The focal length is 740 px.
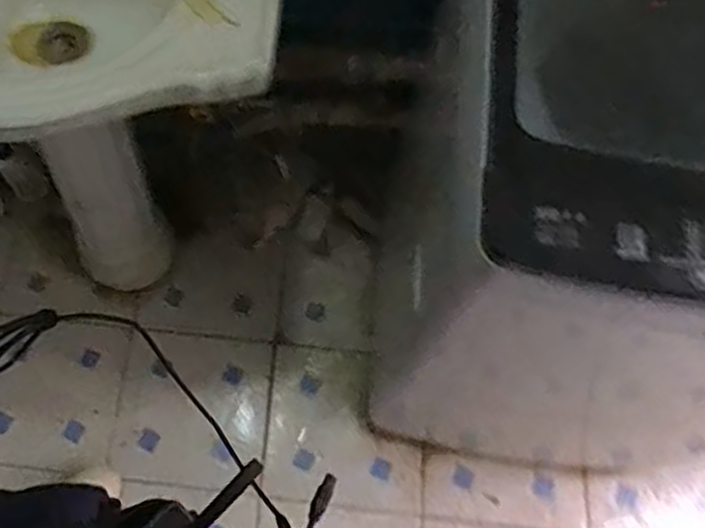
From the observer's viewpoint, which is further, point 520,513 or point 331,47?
point 520,513

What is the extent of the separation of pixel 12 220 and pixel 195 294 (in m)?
0.435

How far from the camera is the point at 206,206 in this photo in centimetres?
149.1

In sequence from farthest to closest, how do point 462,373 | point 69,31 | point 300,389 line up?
point 300,389, point 462,373, point 69,31

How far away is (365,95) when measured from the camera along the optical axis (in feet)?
4.479

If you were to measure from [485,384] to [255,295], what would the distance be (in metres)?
0.484

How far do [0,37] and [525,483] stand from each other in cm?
118.1

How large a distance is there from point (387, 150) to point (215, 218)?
1.240 ft

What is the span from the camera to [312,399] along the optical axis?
146.6cm

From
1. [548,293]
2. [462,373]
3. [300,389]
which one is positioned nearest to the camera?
[548,293]

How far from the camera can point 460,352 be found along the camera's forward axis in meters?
1.293

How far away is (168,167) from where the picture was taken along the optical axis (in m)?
1.409

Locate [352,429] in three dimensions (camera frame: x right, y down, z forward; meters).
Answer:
(-0.004, 0.313, 1.429)

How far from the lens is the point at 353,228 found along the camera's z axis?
5.025 feet

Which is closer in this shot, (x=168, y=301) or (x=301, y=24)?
(x=301, y=24)

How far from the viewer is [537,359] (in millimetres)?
1273

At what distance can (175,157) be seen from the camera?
1.394 m

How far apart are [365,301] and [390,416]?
24.8 cm

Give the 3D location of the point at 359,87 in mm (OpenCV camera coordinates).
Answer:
(11, -324, 1350)

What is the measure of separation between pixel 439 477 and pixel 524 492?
0.154 meters

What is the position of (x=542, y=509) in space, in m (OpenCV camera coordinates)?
(0.336, 0.442, 1.421)

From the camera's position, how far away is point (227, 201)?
149.7 centimetres

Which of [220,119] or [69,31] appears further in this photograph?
[220,119]
